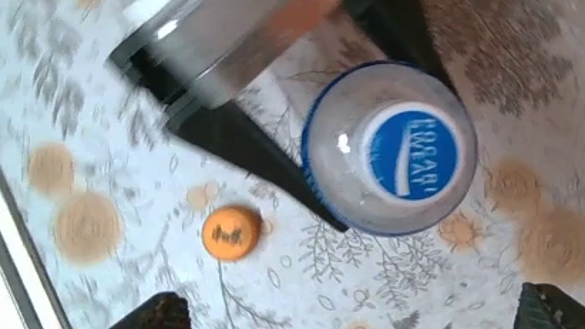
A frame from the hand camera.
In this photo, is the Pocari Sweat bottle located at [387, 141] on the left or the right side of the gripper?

right

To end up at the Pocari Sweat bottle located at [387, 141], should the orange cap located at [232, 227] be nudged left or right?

right

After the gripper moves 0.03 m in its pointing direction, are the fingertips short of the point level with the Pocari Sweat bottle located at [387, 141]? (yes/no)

yes

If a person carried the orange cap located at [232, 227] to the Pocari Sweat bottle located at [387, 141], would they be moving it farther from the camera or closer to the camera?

closer

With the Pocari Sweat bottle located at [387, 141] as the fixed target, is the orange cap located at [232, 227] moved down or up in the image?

up

